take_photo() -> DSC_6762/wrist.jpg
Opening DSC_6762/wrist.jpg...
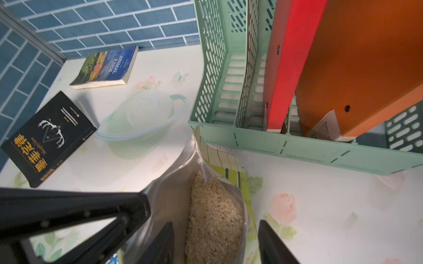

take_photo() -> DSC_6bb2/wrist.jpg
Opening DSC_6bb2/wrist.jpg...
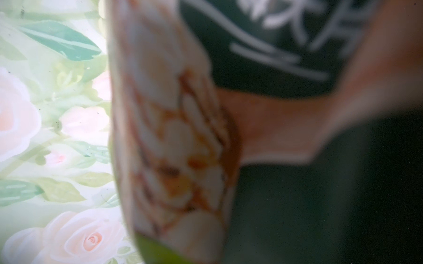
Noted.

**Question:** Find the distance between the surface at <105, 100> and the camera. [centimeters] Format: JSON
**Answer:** {"value_cm": 19.0}

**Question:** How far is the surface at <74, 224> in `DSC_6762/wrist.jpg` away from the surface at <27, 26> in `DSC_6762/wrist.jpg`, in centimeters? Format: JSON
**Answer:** {"value_cm": 86.5}

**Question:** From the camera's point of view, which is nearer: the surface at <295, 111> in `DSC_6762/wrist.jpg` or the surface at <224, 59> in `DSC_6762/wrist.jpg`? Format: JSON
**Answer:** {"value": "surface at <295, 111> in `DSC_6762/wrist.jpg`"}

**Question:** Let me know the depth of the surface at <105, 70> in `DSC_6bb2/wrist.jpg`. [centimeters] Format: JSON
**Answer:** {"value_cm": 18.0}

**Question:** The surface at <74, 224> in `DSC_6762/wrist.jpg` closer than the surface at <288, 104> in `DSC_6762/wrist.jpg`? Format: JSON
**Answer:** {"value": true}

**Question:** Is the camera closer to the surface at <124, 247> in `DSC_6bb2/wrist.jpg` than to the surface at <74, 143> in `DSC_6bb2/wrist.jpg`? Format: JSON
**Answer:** {"value": false}

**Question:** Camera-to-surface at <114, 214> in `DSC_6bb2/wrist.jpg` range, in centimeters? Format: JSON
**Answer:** {"value_cm": 25.2}

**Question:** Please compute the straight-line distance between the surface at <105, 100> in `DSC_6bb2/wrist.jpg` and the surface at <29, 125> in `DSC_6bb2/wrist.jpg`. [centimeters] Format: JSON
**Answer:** {"value_cm": 6.9}

